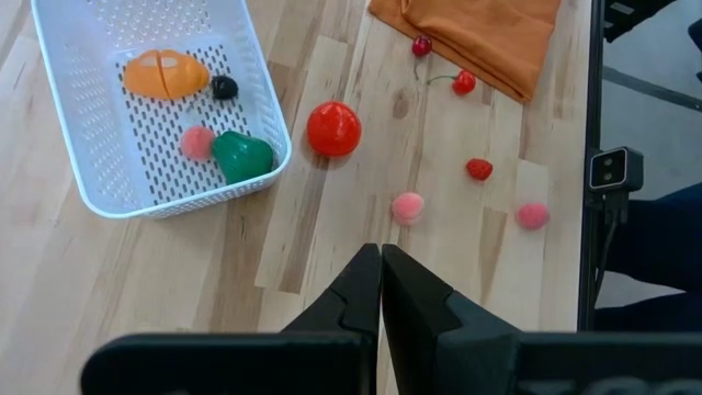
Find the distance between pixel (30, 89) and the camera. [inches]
13 in.
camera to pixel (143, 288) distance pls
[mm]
313 mm.
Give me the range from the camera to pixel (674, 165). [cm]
159 cm.
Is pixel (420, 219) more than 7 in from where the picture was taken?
Yes.
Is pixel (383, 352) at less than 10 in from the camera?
No.
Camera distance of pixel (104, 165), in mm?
284 mm.
